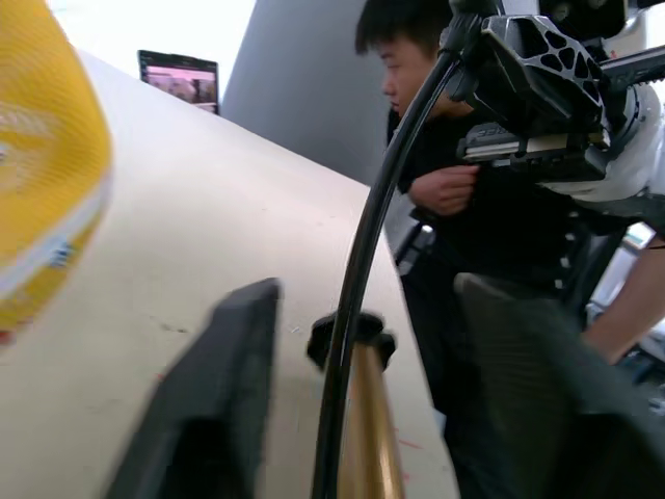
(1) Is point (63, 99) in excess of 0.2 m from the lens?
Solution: nope
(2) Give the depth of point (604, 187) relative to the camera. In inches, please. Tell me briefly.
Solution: Along the camera's viewing axis, point (604, 187) is 8.7 in out.
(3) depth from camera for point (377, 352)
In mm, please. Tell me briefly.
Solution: Point (377, 352) appears at a camera distance of 162 mm.
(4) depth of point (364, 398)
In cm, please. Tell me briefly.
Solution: In this image, the depth of point (364, 398) is roughly 15.3 cm.
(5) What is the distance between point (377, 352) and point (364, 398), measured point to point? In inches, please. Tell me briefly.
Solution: From point (377, 352) to point (364, 398) it is 0.7 in.
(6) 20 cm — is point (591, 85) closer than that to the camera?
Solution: yep
